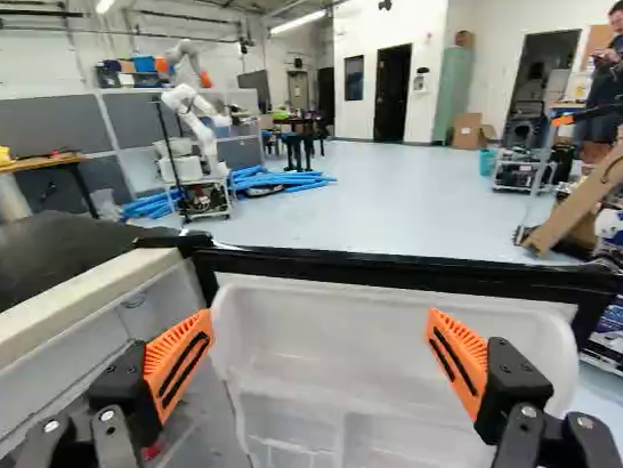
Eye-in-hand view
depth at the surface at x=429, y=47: 5862 mm
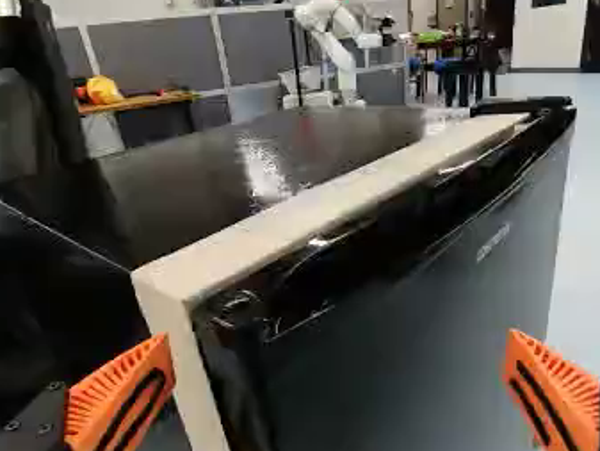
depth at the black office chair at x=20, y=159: 589 mm
